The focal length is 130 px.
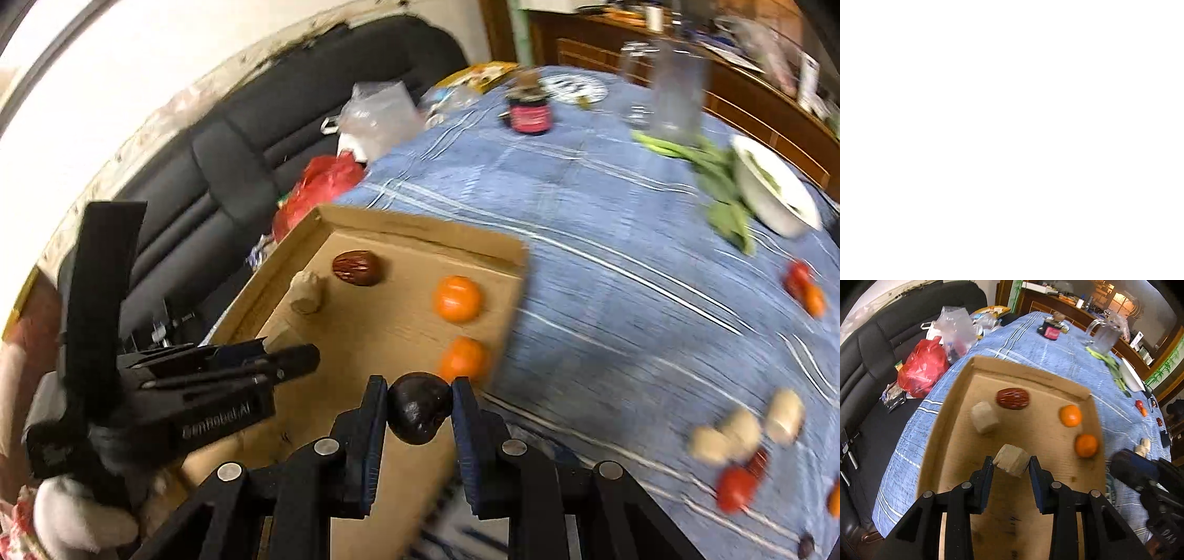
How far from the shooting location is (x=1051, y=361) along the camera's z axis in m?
0.25

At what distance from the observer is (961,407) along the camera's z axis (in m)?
0.17

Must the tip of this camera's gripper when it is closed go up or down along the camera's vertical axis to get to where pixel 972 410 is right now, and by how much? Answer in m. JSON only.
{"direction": "up", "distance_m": 0.051}

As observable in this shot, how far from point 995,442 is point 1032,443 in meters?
0.05

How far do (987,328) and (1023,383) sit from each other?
2.533 ft

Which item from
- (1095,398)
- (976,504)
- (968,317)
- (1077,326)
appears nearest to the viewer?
(976,504)

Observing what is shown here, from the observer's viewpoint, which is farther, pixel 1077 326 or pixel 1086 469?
pixel 1077 326

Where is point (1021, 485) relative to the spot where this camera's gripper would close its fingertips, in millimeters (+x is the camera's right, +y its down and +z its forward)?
(11, 34, 9)

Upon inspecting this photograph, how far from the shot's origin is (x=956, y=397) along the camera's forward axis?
5.91 inches

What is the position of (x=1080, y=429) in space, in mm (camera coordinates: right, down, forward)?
(113, 8, 196)

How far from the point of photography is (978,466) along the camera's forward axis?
13.8cm

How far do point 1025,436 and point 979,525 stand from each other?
0.400 feet

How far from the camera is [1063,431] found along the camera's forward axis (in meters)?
0.18

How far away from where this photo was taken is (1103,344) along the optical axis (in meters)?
0.31

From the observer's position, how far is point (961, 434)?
5.89 inches

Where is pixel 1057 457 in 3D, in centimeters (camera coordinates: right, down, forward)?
(6.1, 4.3, 16.5)

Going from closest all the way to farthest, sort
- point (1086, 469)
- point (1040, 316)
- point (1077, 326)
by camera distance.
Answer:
point (1086, 469) → point (1040, 316) → point (1077, 326)

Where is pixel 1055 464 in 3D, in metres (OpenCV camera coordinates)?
(0.057, 0.051, 0.160)

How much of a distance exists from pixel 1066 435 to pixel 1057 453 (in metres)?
0.04

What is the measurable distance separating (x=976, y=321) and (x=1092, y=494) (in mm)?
943

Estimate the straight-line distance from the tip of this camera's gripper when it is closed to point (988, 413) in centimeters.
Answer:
5.5

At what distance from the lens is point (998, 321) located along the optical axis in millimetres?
725

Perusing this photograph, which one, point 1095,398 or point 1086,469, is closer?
point 1086,469

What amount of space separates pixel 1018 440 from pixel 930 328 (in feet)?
2.78

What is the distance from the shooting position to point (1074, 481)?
157 mm

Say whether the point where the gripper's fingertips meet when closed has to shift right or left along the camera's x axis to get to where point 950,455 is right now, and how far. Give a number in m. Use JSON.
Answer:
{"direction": "left", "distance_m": 0.069}

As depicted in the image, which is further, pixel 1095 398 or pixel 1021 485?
pixel 1095 398
